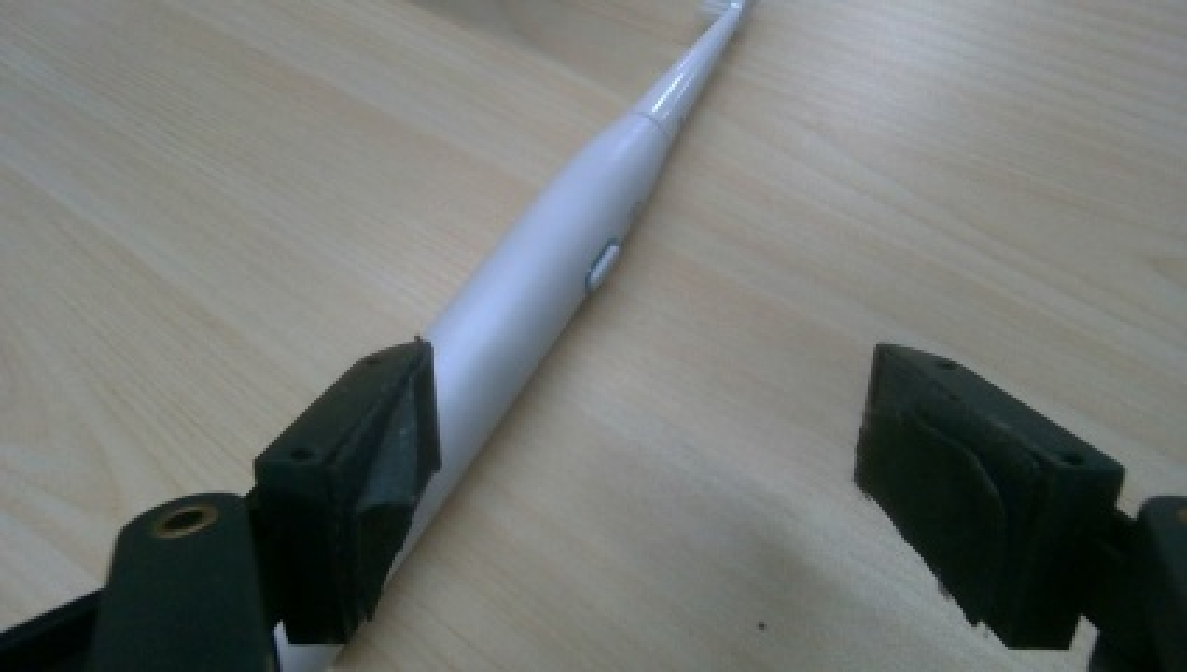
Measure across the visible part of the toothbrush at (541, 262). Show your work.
Physical size ≈ 2.5 cm
Edge pixels: (505, 236), (589, 296)
Size in the image = √((589 - 505)² + (296 - 236)²) = 103 px
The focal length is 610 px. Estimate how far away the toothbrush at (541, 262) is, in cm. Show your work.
Depth = focal length × physical size / size in the image = 610 × 2.5 / 103 = 14.8 cm
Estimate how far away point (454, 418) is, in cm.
13.1
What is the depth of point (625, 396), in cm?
14.9
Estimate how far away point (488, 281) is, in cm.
14.2
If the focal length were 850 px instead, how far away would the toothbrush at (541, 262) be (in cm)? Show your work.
Depth = focal length × physical size / size in the image = 850 × 2.5 / 103 = 20.6 cm
